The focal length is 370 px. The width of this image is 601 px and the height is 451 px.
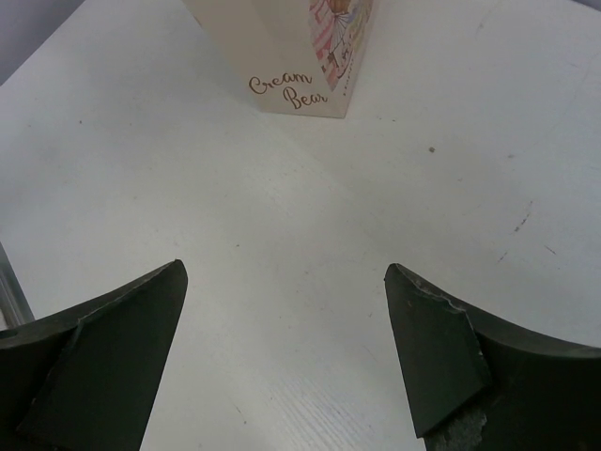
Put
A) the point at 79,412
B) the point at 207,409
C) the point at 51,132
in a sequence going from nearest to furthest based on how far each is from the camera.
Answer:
the point at 79,412 → the point at 207,409 → the point at 51,132

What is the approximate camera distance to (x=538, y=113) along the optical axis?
357 millimetres

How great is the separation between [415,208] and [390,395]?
6.96 inches

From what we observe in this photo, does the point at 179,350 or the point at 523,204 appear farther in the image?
the point at 179,350

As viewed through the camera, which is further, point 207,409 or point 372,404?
point 207,409

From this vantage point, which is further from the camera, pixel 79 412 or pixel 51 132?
pixel 51 132

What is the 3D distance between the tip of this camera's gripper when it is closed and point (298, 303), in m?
0.231

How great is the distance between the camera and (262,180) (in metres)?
0.435

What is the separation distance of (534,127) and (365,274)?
218mm

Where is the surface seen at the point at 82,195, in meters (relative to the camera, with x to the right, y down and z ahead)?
(-0.315, -0.051, 0.525)

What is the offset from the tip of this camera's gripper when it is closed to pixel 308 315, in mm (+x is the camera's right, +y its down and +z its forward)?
(14, 67, 217)

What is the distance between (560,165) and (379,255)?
18.4cm

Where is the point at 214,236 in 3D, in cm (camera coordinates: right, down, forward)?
(-10.1, 0.6, 43.1)

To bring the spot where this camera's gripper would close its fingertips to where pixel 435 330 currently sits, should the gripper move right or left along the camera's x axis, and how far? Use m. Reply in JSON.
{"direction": "right", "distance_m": 0.042}

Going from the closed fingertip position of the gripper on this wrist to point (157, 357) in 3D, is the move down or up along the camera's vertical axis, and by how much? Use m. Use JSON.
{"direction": "down", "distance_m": 0.025}

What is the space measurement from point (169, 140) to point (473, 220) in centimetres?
39.5

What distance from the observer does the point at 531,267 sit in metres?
0.318

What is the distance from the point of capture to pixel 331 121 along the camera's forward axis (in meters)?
0.430

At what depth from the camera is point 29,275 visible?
507 millimetres

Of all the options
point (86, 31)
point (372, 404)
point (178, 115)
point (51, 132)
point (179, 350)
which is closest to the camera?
point (372, 404)

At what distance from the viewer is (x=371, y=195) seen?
38.6 cm

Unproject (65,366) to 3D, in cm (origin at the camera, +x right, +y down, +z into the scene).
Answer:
(-4.8, 2.8, 7.4)

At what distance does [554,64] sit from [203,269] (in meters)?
0.428

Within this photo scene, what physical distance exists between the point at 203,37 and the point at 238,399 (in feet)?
1.651

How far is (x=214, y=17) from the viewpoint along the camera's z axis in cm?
33.1

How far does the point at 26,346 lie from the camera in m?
0.065

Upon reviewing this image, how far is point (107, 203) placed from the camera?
504mm
